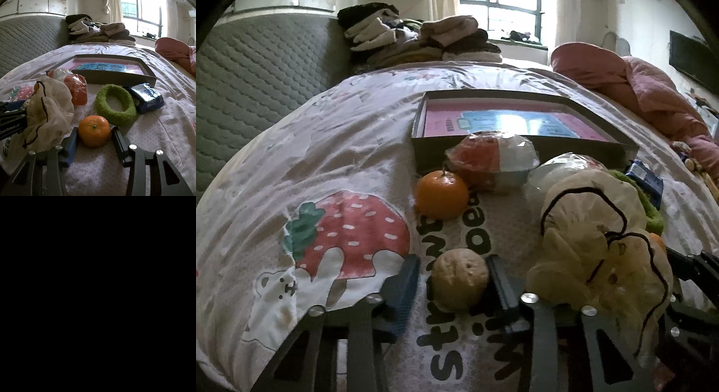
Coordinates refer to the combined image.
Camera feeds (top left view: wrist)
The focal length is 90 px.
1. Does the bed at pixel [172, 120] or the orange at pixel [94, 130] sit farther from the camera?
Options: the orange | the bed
the bed
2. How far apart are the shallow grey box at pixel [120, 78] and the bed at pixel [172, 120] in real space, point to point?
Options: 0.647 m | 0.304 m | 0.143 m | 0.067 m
0.143 m
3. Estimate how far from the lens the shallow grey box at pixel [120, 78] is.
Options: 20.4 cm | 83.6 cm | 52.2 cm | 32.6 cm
20.4 cm
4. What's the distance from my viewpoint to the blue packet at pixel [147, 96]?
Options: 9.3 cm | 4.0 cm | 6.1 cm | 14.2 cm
14.2 cm
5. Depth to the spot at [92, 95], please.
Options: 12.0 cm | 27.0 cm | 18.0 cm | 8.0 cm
18.0 cm
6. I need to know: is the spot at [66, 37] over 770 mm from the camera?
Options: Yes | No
Yes
